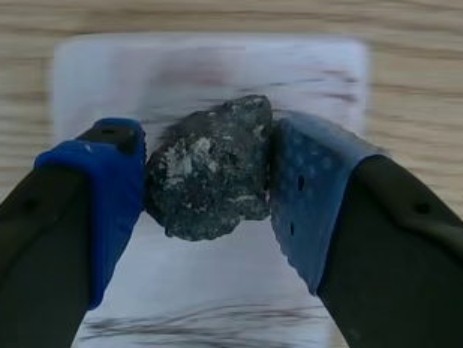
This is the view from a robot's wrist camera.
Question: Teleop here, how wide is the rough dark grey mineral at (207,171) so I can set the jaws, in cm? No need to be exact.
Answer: 3 cm.

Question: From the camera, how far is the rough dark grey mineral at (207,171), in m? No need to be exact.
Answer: 0.13 m.

